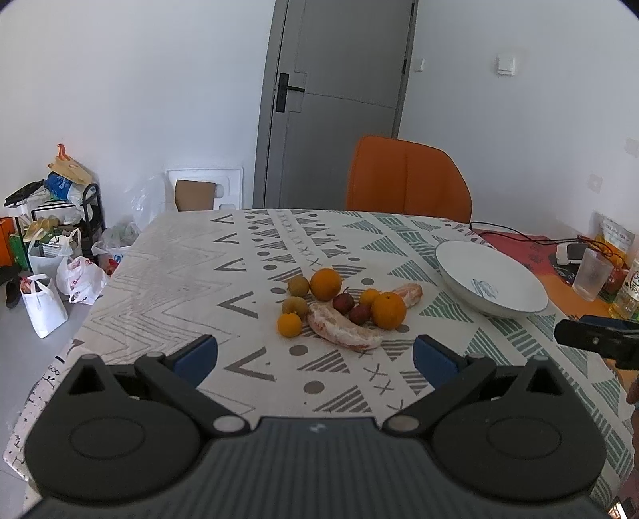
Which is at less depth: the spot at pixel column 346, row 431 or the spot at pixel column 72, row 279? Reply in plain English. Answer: It looks like the spot at pixel column 346, row 431 is nearer.
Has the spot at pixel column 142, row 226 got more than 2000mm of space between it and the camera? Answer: nope
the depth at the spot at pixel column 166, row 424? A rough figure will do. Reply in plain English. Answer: Its depth is about 54mm.
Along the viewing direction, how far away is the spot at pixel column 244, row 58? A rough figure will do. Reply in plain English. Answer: Roughly 1318mm.
